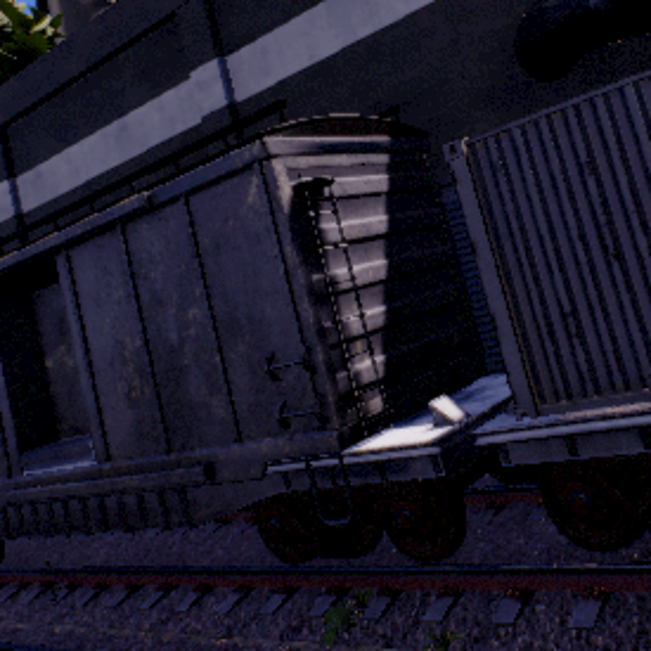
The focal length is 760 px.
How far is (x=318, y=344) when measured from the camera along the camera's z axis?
821cm

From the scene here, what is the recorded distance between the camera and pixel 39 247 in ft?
36.9

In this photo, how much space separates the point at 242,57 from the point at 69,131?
21.6ft

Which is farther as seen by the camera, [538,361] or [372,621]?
[372,621]

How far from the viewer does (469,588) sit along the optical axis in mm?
7727

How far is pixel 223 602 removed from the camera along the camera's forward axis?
9.94 m

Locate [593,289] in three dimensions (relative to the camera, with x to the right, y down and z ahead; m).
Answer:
(2.31, -0.31, 6.35)

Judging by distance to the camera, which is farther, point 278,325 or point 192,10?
point 192,10

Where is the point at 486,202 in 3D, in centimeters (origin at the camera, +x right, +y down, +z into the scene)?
(150, -116, 689)

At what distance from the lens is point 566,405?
677cm

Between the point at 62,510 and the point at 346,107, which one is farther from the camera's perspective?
the point at 346,107

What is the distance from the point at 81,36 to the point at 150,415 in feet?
39.7

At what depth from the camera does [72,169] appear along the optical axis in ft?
66.4

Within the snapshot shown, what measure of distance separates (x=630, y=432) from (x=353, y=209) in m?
4.14

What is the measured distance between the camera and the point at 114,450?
11.1 metres

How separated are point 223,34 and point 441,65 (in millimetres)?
5620

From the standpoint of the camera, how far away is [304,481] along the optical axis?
29.4 ft

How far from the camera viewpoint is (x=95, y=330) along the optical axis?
11.0 meters

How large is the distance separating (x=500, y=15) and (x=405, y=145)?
11.2 feet

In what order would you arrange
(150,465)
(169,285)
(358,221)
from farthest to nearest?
(150,465) > (169,285) > (358,221)

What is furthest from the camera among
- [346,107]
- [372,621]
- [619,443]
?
[346,107]

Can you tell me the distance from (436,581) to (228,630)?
8.34 ft

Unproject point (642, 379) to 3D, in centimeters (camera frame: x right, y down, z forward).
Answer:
(267, 45, 624)
